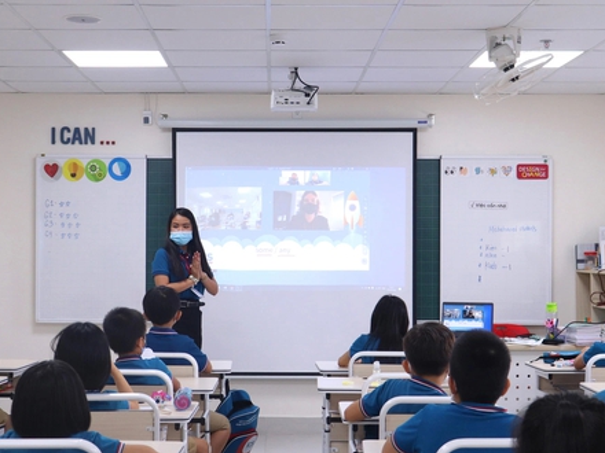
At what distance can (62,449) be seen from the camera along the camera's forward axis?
2.34 meters

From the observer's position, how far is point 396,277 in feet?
22.1

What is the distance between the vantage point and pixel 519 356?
20.0 ft

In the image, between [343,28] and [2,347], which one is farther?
[2,347]

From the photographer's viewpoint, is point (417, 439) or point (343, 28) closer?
point (417, 439)

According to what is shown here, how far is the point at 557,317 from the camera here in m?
6.77

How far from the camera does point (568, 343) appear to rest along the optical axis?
20.1 feet

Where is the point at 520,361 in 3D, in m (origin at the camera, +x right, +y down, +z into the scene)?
(1.67, 1.04, 6.09)

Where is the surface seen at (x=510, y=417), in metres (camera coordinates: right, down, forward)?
(0.62, 0.57, 2.35)

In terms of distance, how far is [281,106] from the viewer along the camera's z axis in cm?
583

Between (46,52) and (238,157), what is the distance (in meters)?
1.93

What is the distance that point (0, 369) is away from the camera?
185 inches

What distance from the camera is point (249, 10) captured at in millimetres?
4388

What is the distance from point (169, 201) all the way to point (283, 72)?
156 centimetres

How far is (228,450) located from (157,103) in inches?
131

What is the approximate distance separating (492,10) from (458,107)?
2452 mm

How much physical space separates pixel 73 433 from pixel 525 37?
12.5ft

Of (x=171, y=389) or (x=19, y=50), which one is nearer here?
(x=171, y=389)

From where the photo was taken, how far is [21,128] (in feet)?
22.0

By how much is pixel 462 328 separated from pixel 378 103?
2027mm

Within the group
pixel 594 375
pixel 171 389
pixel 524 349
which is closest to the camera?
pixel 171 389

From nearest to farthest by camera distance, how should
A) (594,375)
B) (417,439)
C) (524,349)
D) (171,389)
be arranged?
(417,439), (171,389), (594,375), (524,349)

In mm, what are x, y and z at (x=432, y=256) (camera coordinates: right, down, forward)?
(1102, 252, 6739)
